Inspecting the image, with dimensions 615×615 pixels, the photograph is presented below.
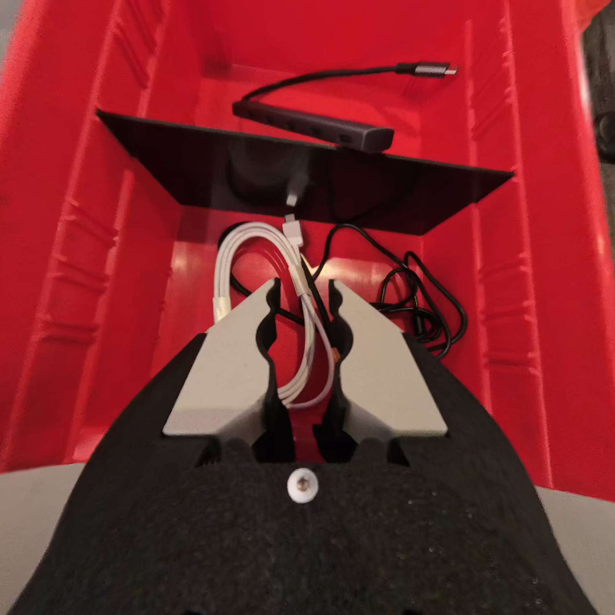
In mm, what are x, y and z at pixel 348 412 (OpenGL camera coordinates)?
(11, -28, -70)

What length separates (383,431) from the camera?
63 millimetres

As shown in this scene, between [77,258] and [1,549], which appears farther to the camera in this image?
[1,549]

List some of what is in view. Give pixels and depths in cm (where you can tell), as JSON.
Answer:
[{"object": "coiled white cable", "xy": [224, 265]}, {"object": "dark hub", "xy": [312, 126], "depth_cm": 12.8}, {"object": "red bin", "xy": [99, 233], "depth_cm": 11.7}, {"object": "black divider", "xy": [166, 159], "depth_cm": 13.6}, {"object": "tangled black cable", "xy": [422, 299]}]

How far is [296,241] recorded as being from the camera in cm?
17.8

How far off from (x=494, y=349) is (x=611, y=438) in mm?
52

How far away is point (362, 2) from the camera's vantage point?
172mm

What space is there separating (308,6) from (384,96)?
0.275 feet

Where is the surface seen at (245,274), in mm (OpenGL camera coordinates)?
(-44, 24, -183)

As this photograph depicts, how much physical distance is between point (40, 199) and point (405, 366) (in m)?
0.14

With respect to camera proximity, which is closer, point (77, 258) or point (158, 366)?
point (77, 258)

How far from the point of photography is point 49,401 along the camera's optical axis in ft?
0.33

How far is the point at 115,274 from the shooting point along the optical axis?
128 mm

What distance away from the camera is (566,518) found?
178 millimetres

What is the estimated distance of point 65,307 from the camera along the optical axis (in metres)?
0.10

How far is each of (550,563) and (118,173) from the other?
0.19 meters

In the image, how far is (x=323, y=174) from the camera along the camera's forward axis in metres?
0.14

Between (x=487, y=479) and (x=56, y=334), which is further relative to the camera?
(x=56, y=334)
